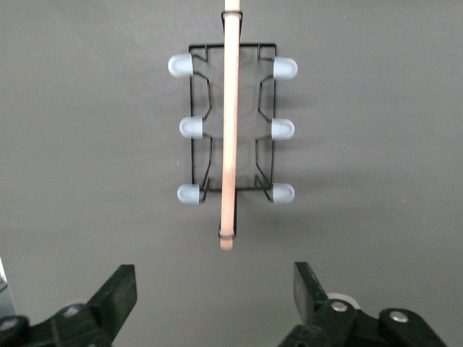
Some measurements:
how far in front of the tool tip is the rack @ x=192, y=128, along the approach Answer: 142 mm from the fingertips.
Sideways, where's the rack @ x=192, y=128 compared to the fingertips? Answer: 34 mm left, roughly.
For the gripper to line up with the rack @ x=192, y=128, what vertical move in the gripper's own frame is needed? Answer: That's 101 mm up, gripper frame.
